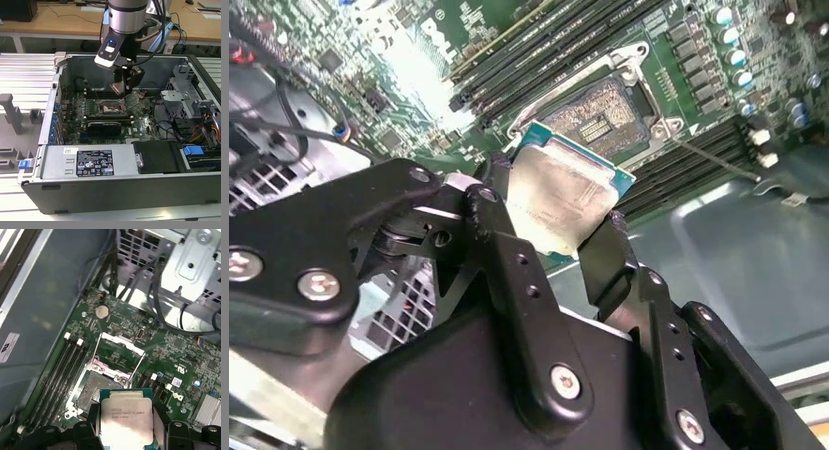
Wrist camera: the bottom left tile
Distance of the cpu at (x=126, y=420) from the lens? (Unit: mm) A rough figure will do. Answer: 151
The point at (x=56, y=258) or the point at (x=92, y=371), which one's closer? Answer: point at (x=56, y=258)
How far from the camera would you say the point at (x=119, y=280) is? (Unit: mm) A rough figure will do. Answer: 300
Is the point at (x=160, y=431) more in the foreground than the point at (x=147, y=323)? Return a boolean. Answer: true
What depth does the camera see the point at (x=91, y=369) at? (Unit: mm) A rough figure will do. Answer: 269
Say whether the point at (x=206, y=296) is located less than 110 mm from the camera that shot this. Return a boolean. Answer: false
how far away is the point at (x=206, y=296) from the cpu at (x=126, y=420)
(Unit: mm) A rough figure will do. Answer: 226
